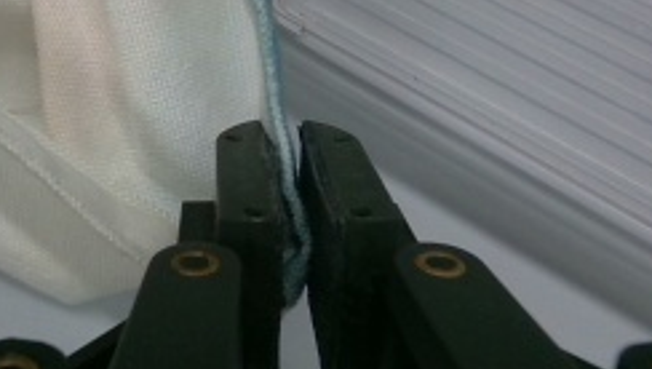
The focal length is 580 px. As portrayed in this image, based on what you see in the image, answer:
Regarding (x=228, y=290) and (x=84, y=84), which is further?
(x=84, y=84)

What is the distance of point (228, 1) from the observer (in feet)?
0.40

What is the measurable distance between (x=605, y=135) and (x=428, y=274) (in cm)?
9.6

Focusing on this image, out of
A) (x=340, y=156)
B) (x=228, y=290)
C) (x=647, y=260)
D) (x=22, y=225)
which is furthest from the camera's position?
(x=647, y=260)

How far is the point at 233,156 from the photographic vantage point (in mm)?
91

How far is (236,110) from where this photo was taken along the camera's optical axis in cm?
11.9

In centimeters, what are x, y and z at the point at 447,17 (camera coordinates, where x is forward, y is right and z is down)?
(15.4, 3.1, -4.3)

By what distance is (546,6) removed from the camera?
157mm

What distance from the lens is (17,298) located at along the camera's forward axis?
0.12 metres

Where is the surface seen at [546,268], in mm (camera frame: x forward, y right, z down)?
(139, 47, 18)

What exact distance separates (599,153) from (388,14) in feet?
0.20

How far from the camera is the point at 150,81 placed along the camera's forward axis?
11.7 cm

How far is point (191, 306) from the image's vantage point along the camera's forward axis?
2.51 inches

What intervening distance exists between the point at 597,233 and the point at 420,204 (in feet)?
0.13

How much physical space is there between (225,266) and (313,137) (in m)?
0.03

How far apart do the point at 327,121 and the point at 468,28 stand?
45 mm

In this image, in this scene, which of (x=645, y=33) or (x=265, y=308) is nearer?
(x=265, y=308)

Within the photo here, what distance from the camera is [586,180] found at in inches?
5.72

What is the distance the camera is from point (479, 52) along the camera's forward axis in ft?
0.50

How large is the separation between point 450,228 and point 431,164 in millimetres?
15

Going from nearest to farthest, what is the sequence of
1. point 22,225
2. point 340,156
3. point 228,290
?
point 228,290
point 340,156
point 22,225

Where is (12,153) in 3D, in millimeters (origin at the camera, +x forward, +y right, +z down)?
(117, -68, -6)

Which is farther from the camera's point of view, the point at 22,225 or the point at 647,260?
the point at 647,260
